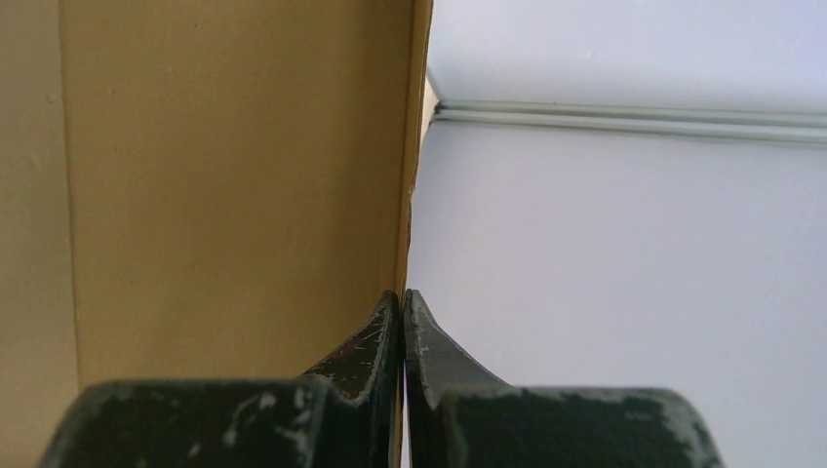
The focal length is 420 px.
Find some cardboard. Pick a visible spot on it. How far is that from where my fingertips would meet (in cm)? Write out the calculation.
Where the fingertips would meet: pixel (402, 295), depth ≈ 14.9 cm
Cardboard: pixel (245, 101), depth ≈ 18.0 cm
Ahead = object depth − fingertip depth = 18.0 − 14.9 = 3.1 cm
Right of the fingertips ≈ -6.8 cm
Down from the fingertips ≈ -7.8 cm
Total distance = √(ahead² + right² + down²) = √(3.1² + (-6.8)² + (-7.8)²) = 10.8 cm
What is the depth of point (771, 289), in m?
0.474
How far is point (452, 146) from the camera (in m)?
0.693
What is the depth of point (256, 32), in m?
0.177
